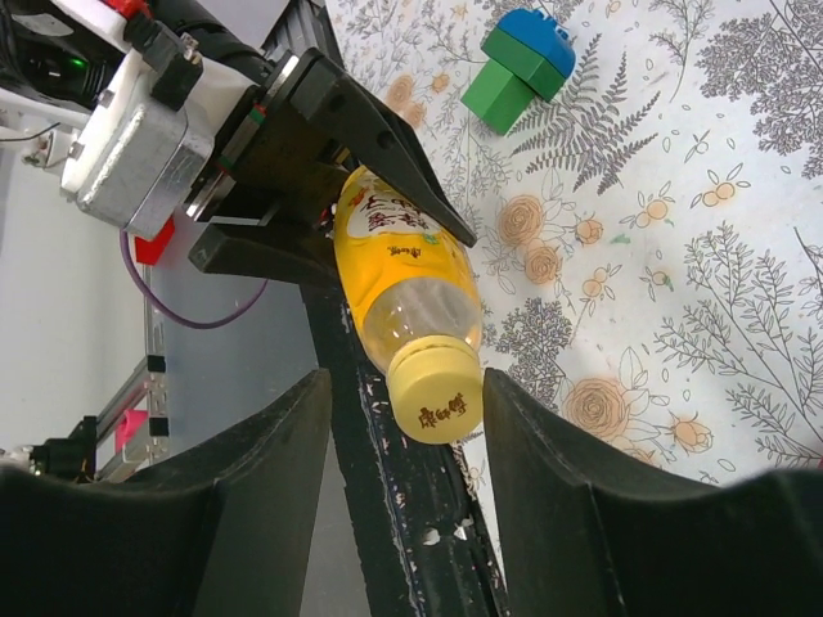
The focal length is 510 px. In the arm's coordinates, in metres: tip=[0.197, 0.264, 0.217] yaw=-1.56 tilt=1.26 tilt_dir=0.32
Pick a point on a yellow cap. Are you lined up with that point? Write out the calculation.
Yellow cap: at (435, 373)
Going straight down, the gripper lands at: (412, 379)
Gap right in the image ≈ 0.007 m
Gap up in the image ≈ 0.002 m
Image right, in the arm's axes = (cos(yaw), sin(yaw)) = (cos(-1.56), sin(-1.56)) = (0.011, -1.000)
Image up, in the arm's axes = (-sin(yaw), cos(yaw)) = (1.000, 0.011)
Move = gap right * image right + gap up * image up = 0.007 * (0.011, -1.000) + 0.002 * (1.000, 0.011) = (0.002, -0.007) m
New position = tip + move = (0.197, 0.264) + (0.002, -0.007) = (0.199, 0.257) m
Length of the move = sqrt(0.002^2 + (-0.007)^2) = 0.007 m
Lined up (within 0.02 m)? 0.007 < 0.02, so yes
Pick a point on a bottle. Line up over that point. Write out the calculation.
Bottle: at (409, 288)
Going straight down, the gripper lands at: (412, 379)
Gap right in the image ≈ -0.020 m
Gap up in the image ≈ 0.037 m
Image right, in the arm's axes = (cos(yaw), sin(yaw)) = (cos(-1.56), sin(-1.56)) = (0.011, -1.000)
Image up, in the arm's axes = (-sin(yaw), cos(yaw)) = (1.000, 0.011)
Move = gap right * image right + gap up * image up = -0.020 * (0.011, -1.000) + 0.037 * (1.000, 0.011) = (0.037, 0.020) m
New position = tip + move = (0.197, 0.264) + (0.037, 0.020) = (0.234, 0.284) m
Length of the move = sqrt(0.037^2 + 0.020^2) = 0.042 m
Lined up to begin with (within 0.02 m)? 0.042 >= 0.02, so no
